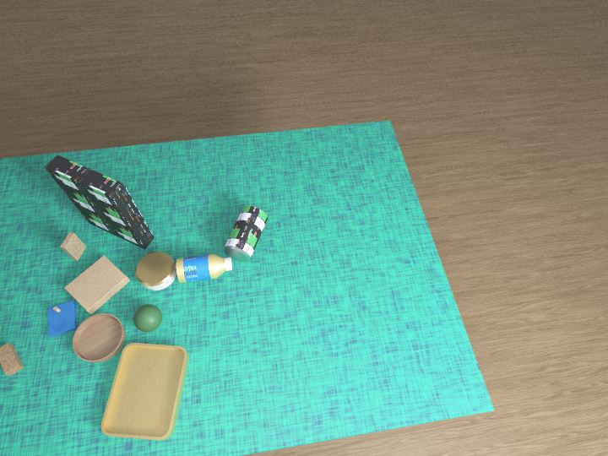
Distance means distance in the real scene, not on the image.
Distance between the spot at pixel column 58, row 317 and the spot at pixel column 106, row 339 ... 12 centimetres
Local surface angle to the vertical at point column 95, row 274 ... 90 degrees
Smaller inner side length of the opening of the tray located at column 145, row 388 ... 12 centimetres
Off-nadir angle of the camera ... 31 degrees
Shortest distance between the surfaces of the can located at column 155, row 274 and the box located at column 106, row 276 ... 2 centimetres
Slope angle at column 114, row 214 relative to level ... 90 degrees
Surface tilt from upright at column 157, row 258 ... 90 degrees
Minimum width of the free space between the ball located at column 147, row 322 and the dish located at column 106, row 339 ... 3 centimetres
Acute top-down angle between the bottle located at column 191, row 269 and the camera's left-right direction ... 10 degrees
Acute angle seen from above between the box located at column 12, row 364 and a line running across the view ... 50 degrees
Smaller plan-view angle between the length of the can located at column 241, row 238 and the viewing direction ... 15 degrees
